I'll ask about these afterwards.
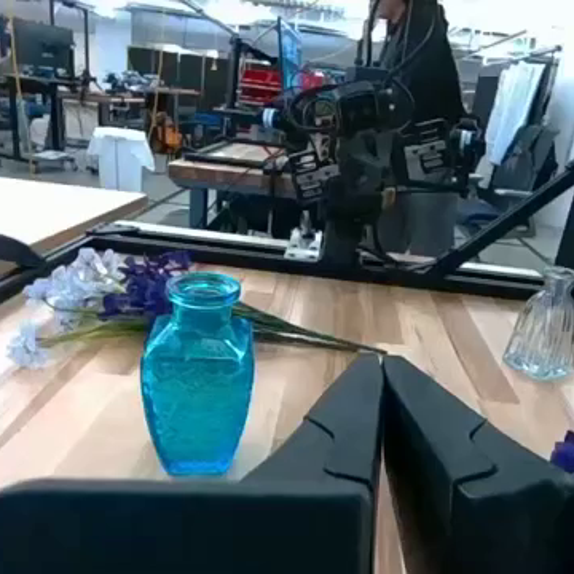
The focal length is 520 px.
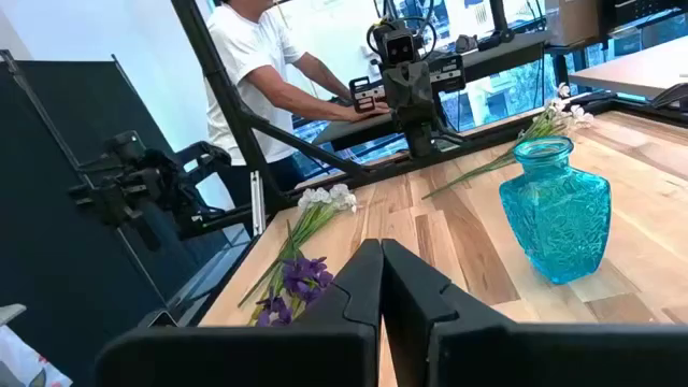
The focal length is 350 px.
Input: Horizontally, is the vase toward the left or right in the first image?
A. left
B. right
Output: A. left
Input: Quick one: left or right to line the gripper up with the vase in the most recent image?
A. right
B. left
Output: A. right
